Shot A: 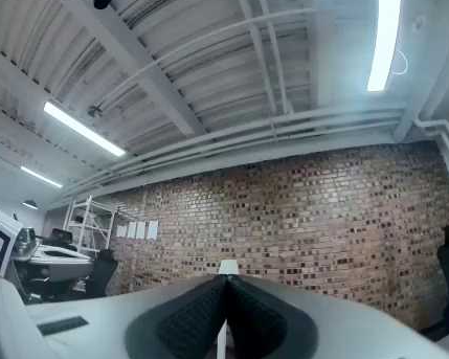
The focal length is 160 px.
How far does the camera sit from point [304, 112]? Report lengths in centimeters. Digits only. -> 154
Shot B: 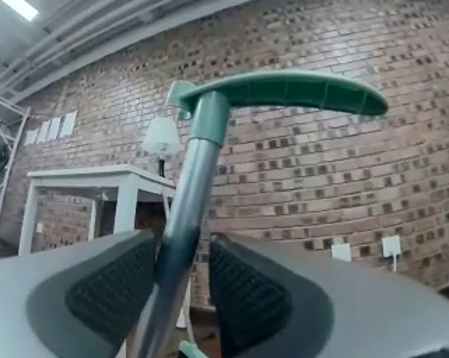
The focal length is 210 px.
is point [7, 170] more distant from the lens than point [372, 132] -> yes
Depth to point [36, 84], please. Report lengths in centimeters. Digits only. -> 231
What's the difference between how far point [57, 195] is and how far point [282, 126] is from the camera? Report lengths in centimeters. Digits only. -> 38
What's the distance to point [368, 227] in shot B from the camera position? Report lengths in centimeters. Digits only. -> 99
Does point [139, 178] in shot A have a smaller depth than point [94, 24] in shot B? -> no
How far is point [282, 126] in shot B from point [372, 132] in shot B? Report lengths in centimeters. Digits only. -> 51
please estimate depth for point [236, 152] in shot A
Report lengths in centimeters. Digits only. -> 228
